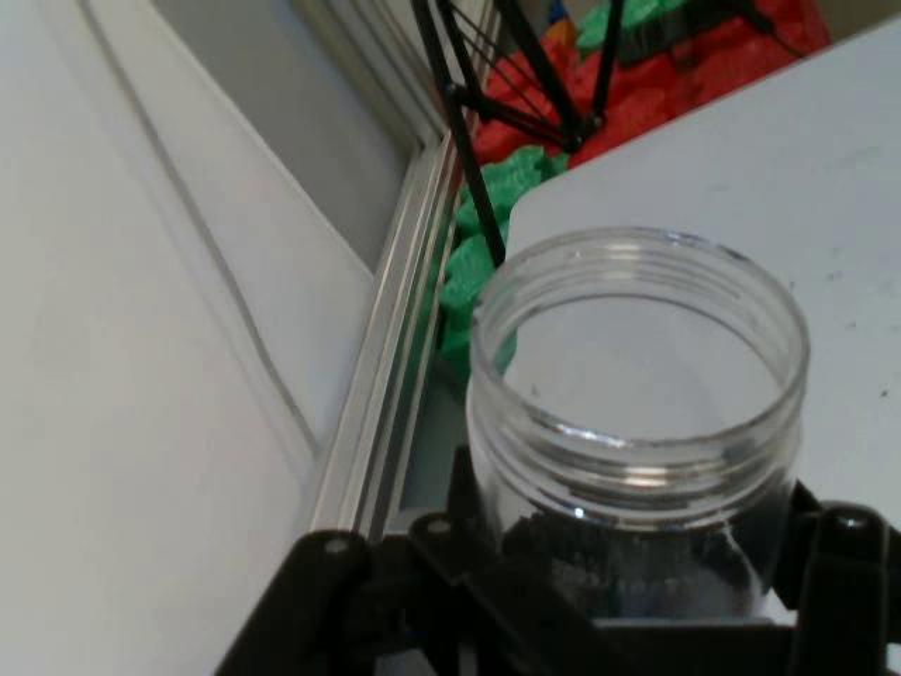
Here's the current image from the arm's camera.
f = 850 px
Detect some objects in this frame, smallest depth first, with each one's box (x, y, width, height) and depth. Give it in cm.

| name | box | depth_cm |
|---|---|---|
| black tripod | [411, 0, 391, 266] | 87.3 |
| red plastic bag | [780, 0, 52, 54] | 88.0 |
| red plastic bag | [694, 37, 103, 67] | 88.4 |
| green plastic bag | [439, 328, 31, 54] | 88.7 |
| green plastic bag | [445, 313, 27, 19] | 89.5 |
| green plastic bag | [439, 223, 69, 94] | 90.3 |
| red plastic bag | [569, 87, 104, 82] | 92.2 |
| red plastic bag | [691, 17, 68, 44] | 92.9 |
| green plastic bag | [456, 169, 87, 68] | 96.9 |
| red plastic bag | [567, 52, 112, 62] | 97.2 |
| green plastic bag | [546, 154, 23, 25] | 98.0 |
| green plastic bag | [460, 145, 86, 59] | 99.3 |
| red plastic bag | [473, 86, 86, 79] | 107.9 |
| red plastic bag | [486, 35, 91, 68] | 118.4 |

